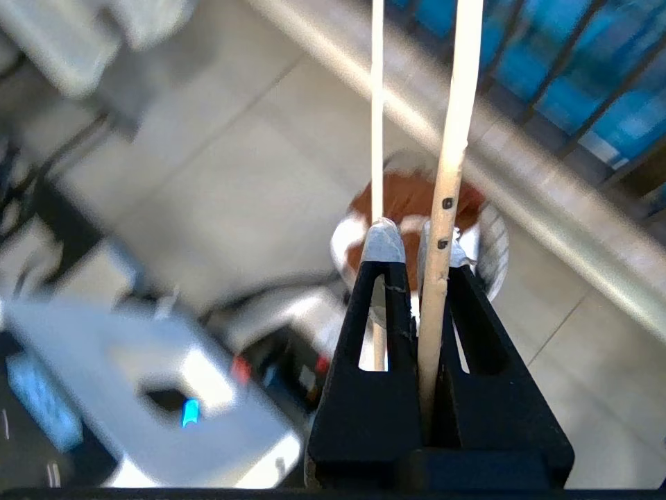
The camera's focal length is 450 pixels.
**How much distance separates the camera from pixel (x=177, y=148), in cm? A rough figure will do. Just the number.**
151

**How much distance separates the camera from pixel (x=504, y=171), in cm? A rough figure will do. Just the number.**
119

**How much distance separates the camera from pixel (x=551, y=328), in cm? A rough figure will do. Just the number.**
125

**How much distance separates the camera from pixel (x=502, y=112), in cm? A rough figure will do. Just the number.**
109

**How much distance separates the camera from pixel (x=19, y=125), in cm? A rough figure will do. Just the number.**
158

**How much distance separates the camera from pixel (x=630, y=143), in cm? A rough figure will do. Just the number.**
95

